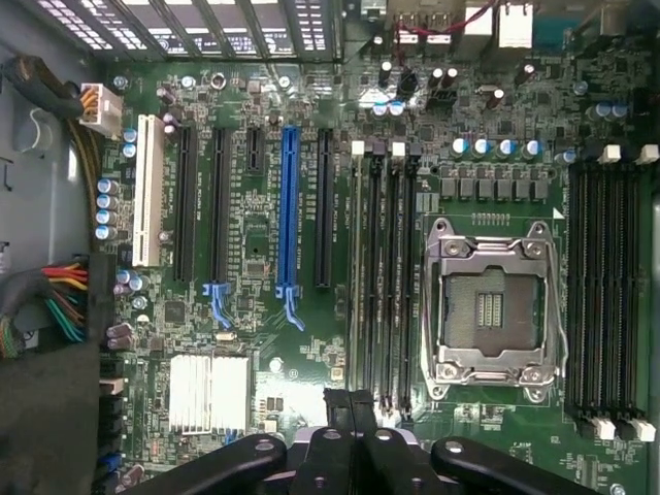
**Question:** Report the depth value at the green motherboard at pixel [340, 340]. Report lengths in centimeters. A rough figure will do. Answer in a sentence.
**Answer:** The green motherboard at pixel [340, 340] sits 23 centimeters from the camera.

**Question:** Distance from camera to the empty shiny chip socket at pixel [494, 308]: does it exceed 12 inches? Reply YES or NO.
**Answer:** NO

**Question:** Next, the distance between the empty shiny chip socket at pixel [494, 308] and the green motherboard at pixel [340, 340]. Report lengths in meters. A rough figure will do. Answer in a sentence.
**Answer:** The estimated distance from the green motherboard at pixel [340, 340] to the empty shiny chip socket at pixel [494, 308] is 0.09 meters.

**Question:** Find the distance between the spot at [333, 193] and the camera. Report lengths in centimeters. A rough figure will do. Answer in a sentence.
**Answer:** From the lens, the spot at [333, 193] is about 24 centimeters away.

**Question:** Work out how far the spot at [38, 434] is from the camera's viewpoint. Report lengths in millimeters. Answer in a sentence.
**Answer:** The range from the camera to the spot at [38, 434] is 175 millimeters.

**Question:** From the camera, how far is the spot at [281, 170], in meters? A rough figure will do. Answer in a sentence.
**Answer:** The depth of the spot at [281, 170] is 0.24 meters.

